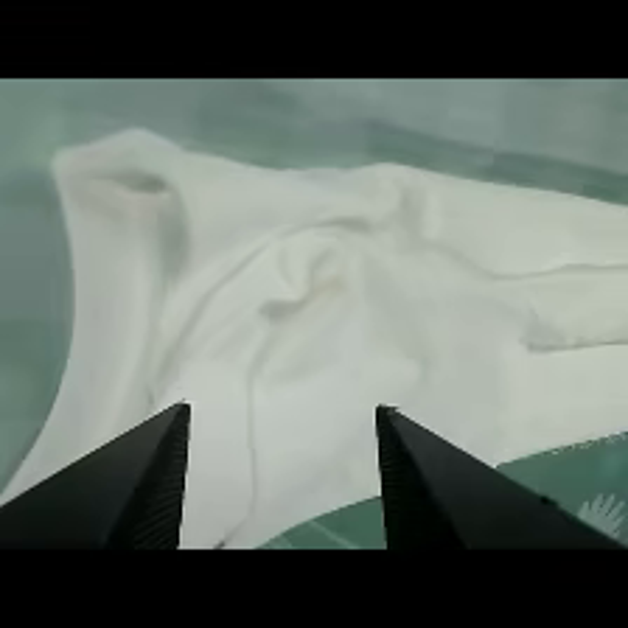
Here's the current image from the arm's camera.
1. From this vantage point, how far off is the surface at (483, 208) in metres?
0.339
2. From this vantage point, how far off is the surface at (416, 396) in metres?
0.366
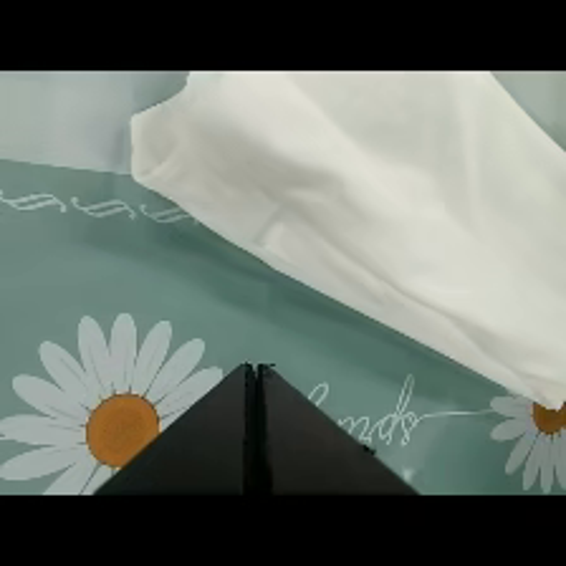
3. From this vantage point, how far off is the surface at (433, 168) in metres?
0.386
4. From this vantage point, how far off is the surface at (443, 307) in metres?
0.374
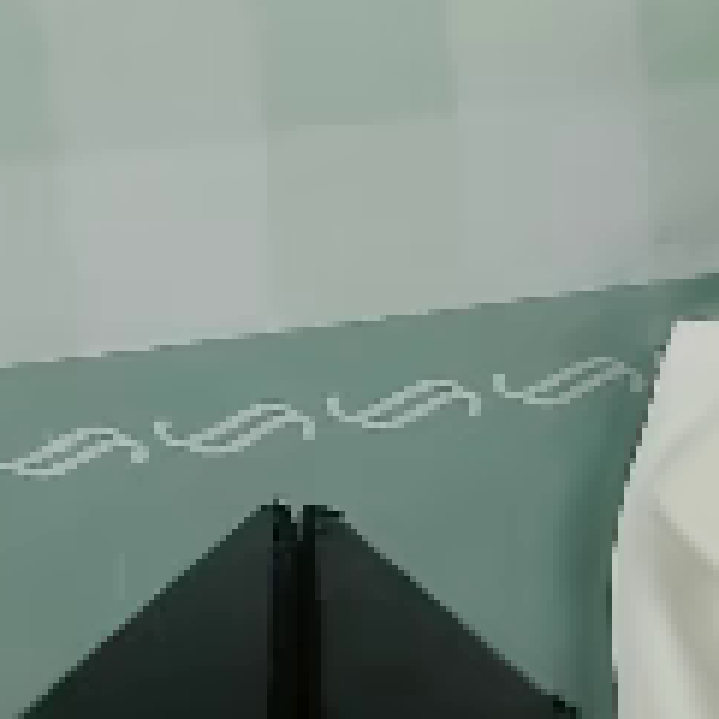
5. From this vantage point, how far off is the surface at (187, 157) in metres?
0.279
6. From this vantage point, how far off is the surface at (692, 109) in metres?
0.295
